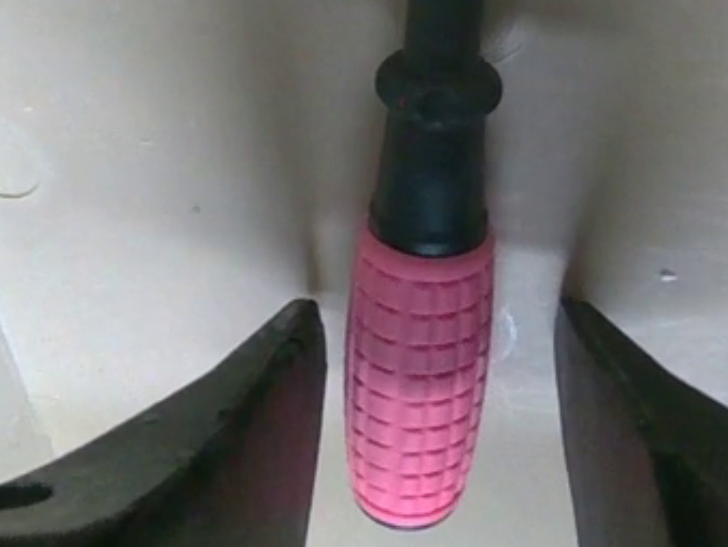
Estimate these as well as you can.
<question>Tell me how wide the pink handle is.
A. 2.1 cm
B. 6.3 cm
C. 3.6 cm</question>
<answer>A</answer>
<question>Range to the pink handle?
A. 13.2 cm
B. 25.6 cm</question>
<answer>A</answer>
